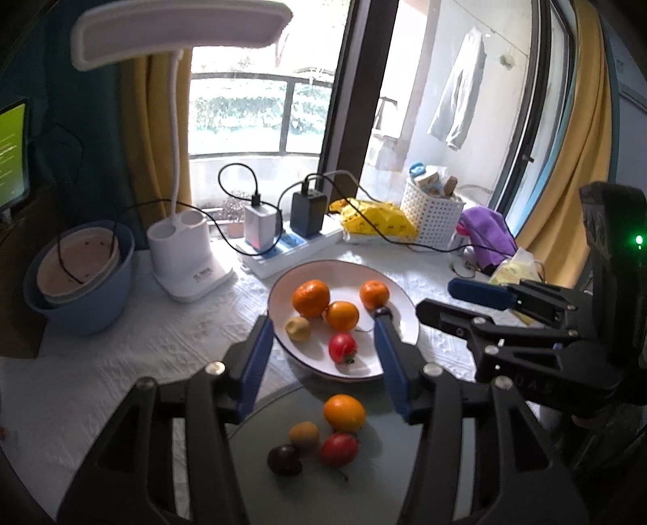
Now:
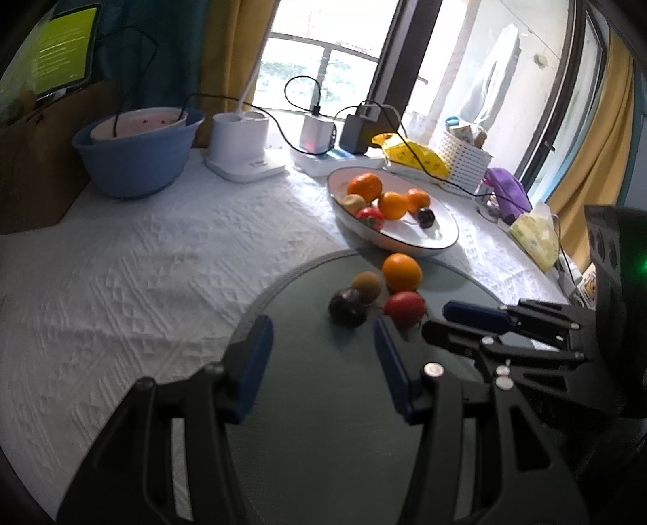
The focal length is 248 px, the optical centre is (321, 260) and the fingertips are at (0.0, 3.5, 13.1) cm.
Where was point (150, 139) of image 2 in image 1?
[90, 292]
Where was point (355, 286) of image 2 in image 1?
[290, 442]
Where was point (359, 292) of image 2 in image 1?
[293, 449]
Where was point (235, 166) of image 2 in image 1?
[180, 281]
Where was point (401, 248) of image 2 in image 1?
[345, 381]
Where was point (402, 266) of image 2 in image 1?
[342, 409]
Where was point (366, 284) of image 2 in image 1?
[301, 438]
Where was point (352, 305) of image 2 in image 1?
[287, 463]
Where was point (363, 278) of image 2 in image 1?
[297, 433]
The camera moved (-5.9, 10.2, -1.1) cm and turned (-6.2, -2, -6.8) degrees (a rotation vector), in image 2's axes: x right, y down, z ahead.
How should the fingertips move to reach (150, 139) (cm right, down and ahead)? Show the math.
In image 1: (90, 292)
Lens distortion: too large to triangulate
Depth ≈ 16.4 cm
Right of the camera ≈ -15.4 cm
Down from the camera ≈ -10.9 cm
Offset = (right, down, depth) - fingertips = (-15.4, -10.9, 16.4) - (0.0, 3.5, 13.1) = (-15.4, -14.4, 3.3) cm
Between the fingers? no
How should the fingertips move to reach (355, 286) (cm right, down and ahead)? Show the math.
In image 1: (290, 442)
Lens distortion: too large to triangulate
Depth ≈ 18.4 cm
Right of the camera = (x - centre x) × depth / focal length = (355 - 321) × 18.4 / 248 = 2.5 cm
Down from the camera = (y - centre y) × depth / focal length = (286 - 260) × 18.4 / 248 = 1.9 cm
Offset = (right, down, depth) - fingertips = (2.5, 1.9, 18.4) - (0.0, 3.5, 13.1) = (2.5, -1.6, 5.3) cm
Between the fingers? no
